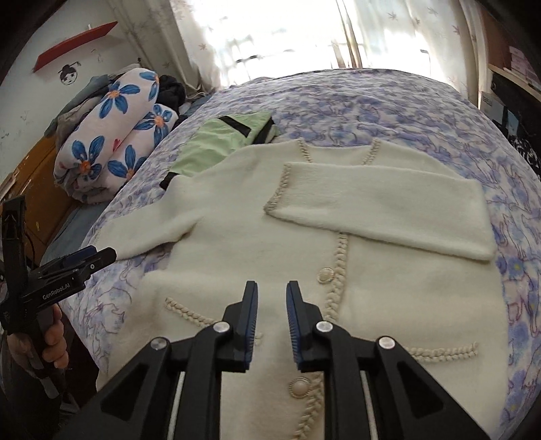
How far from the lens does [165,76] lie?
896 millimetres

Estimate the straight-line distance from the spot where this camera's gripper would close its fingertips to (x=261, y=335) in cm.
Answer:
10.7

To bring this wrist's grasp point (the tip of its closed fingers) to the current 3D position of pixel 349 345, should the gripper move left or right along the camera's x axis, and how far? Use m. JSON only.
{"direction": "right", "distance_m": 0.028}

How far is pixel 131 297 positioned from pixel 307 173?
409mm

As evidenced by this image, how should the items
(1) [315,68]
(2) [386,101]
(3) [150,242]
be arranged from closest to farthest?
(3) [150,242] → (2) [386,101] → (1) [315,68]

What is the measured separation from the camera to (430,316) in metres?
0.164

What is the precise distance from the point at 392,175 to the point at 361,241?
160mm

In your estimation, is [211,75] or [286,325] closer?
[286,325]

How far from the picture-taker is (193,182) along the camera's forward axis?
0.437m

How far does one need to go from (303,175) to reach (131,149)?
2.528 feet

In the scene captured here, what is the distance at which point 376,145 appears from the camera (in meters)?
0.372

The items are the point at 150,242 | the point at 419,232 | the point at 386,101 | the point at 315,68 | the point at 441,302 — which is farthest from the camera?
the point at 315,68

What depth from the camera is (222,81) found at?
1.177 m

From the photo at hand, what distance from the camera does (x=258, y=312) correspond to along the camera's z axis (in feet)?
0.745

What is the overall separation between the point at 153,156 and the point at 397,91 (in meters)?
1.044

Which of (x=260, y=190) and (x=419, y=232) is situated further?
(x=260, y=190)

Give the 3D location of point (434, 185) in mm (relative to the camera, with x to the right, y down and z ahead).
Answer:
(293, -85, 278)

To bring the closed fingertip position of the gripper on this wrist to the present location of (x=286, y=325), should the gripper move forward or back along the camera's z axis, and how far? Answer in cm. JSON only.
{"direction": "forward", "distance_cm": 7.6}

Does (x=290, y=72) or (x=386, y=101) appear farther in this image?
(x=290, y=72)

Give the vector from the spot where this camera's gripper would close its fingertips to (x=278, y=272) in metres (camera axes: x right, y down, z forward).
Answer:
(0.009, 0.014, 0.134)

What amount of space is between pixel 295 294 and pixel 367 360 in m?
0.053

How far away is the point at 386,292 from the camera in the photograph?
8.01 inches

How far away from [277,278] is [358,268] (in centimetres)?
10.2

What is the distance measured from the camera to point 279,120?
585mm

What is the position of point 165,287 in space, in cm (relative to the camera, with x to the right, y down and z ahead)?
(-15.9, 8.1, 27.5)

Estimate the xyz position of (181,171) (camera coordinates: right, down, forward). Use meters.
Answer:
(-0.240, -0.165, 0.497)

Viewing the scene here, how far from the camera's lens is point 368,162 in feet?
1.182
